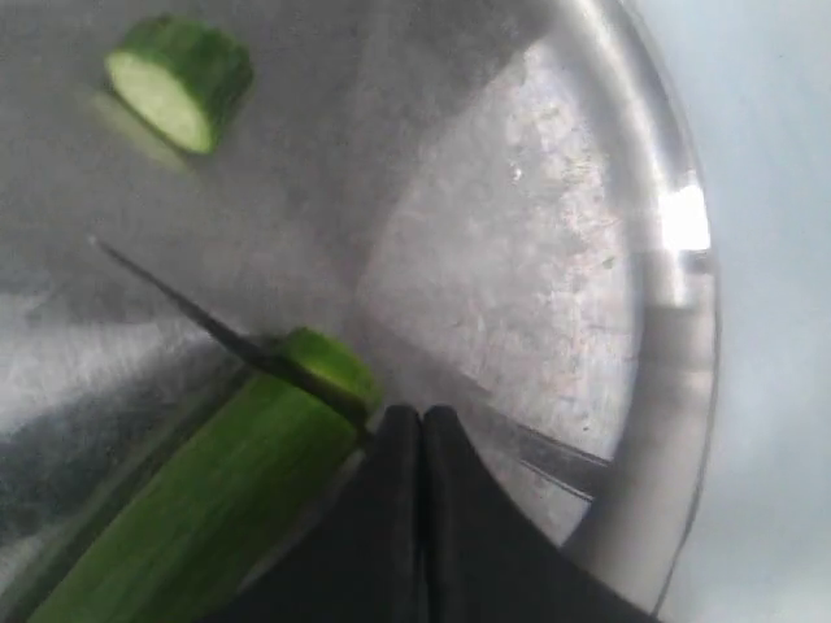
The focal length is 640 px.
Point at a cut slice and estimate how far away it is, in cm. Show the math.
Location: (179, 79)
Edge pixels: (146, 122), (215, 27)
Size in the image = sqrt((215 - 146)^2 + (122 - 27)^2) = 117 px
Physical size: about 2.4 cm
Depth = focal length * physical size / size in the image = 640 * 2.4 / 117 = 13.1 cm
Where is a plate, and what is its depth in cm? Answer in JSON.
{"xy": [648, 388], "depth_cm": 21.2}
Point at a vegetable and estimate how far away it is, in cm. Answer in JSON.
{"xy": [221, 501], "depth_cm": 11.0}
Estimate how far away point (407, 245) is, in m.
0.167
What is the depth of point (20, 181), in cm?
12.0
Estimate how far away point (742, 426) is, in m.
0.245
